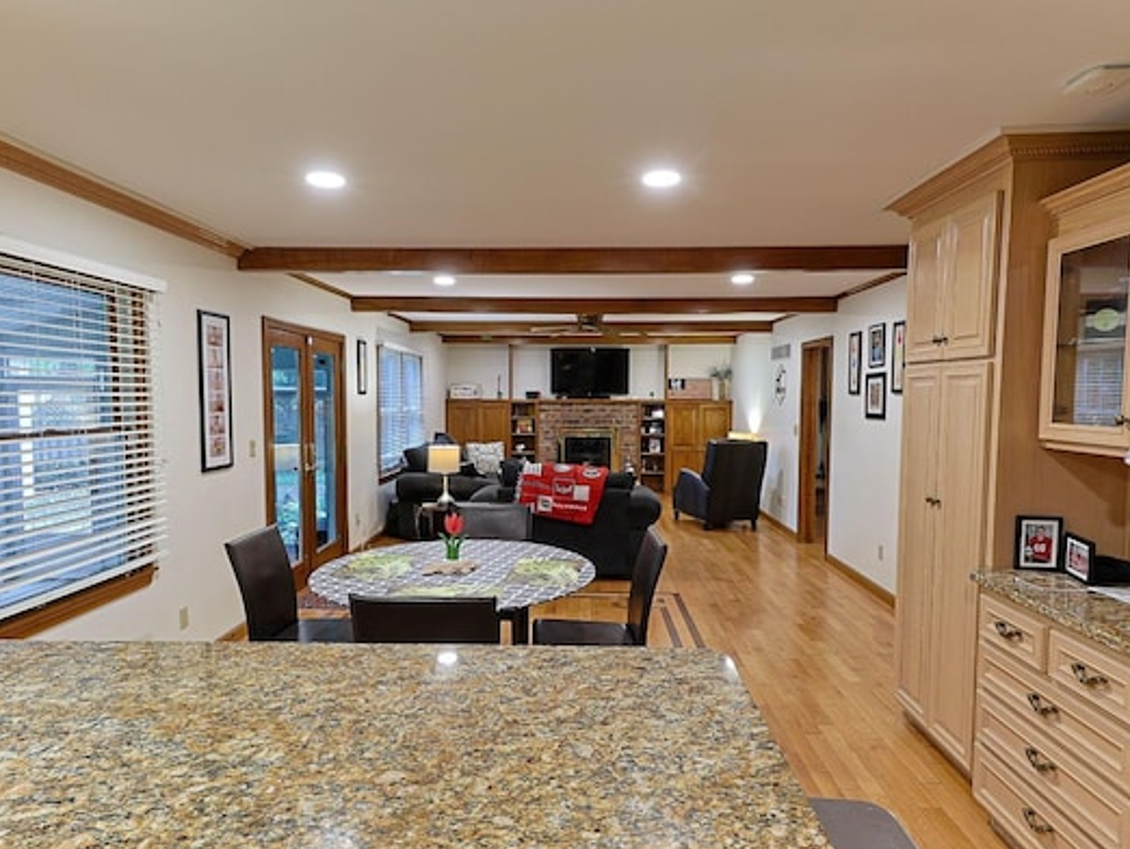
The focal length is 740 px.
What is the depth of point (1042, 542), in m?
2.602
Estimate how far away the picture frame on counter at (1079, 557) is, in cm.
247.9
